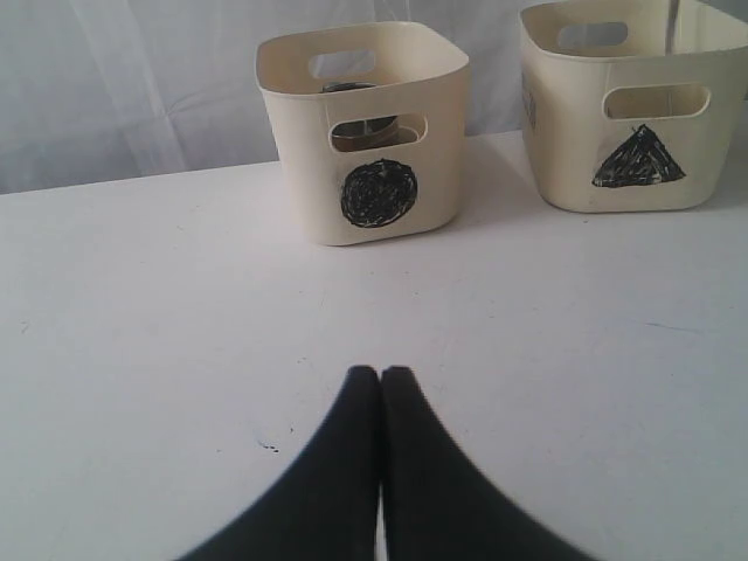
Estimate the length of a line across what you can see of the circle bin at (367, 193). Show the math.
Physical span ≈ 15.8 cm
Edge pixels: (277, 145), (465, 118)
Span in the image = √((465 − 277)² + (145 − 118)²) = 190 px
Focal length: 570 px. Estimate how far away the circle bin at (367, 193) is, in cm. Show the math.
Depth = focal length × physical span / span in the image = 570 × 15.8 / 190 = 47.4 cm
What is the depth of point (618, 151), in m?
0.48
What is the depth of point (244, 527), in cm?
6.5
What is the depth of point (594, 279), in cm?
45.0
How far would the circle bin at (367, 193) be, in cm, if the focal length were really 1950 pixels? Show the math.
Depth = focal length × physical span / span in the image = 1950 × 15.8 / 190 = 162.2 cm
